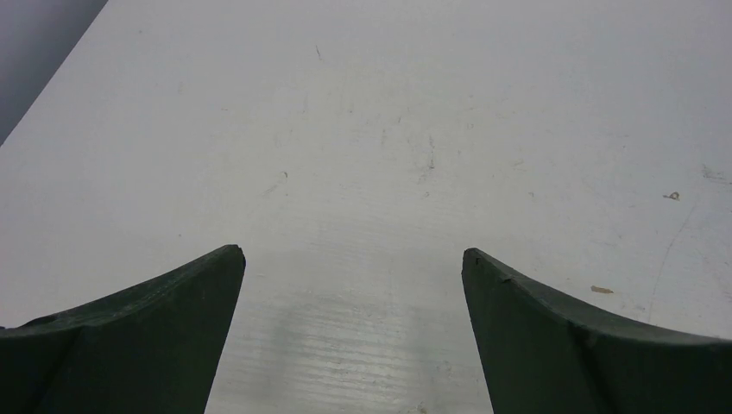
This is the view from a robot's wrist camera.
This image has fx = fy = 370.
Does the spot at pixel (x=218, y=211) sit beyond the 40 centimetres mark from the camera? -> no
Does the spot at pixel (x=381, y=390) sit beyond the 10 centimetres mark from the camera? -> yes
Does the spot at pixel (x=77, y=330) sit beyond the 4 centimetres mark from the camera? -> yes
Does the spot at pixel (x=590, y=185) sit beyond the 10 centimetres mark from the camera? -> yes
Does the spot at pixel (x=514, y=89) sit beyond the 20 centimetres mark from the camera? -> yes
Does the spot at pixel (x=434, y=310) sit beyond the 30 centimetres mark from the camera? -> no
